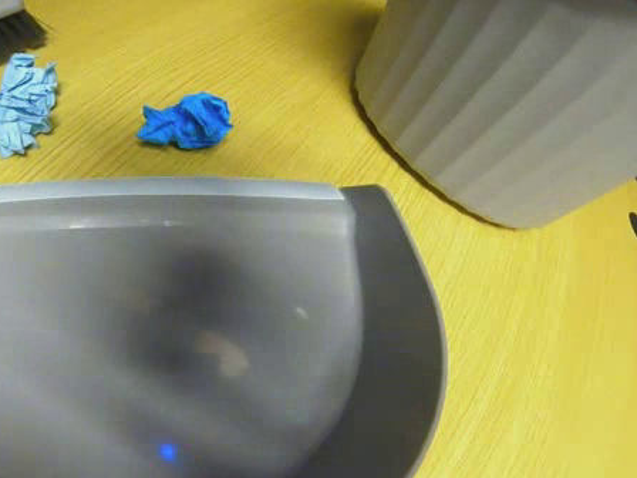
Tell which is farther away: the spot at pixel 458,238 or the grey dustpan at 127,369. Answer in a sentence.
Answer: Of the spot at pixel 458,238 and the grey dustpan at 127,369, the camera is farther from the spot at pixel 458,238.
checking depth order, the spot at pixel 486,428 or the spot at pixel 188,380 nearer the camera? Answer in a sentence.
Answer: In this photo, of the spot at pixel 486,428 and the spot at pixel 188,380, the one closer to the camera is the spot at pixel 188,380.
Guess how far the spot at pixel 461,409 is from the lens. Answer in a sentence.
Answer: The z-distance from the camera to the spot at pixel 461,409 is 231 millimetres.
